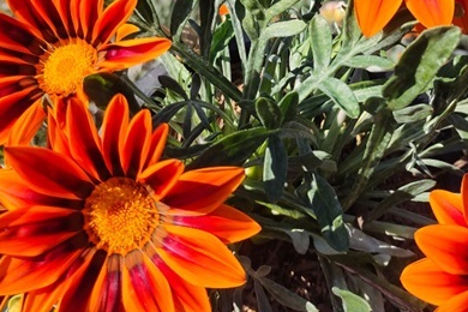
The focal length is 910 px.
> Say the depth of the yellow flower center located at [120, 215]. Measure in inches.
11.2 in
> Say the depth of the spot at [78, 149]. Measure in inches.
10.7 in
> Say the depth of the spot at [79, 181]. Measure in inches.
10.9 in
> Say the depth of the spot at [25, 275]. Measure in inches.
10.5 in
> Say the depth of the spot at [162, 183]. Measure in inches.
10.8 in
